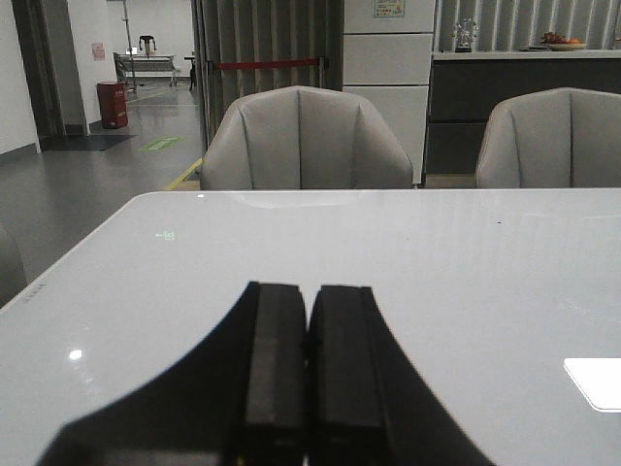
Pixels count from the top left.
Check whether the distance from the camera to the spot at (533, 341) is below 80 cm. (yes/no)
Yes.
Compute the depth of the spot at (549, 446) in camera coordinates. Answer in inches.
I'd estimate 13.0 in.
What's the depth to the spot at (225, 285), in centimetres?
Around 56.0 cm.
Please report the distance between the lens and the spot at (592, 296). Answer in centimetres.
About 51.9 cm from the camera.
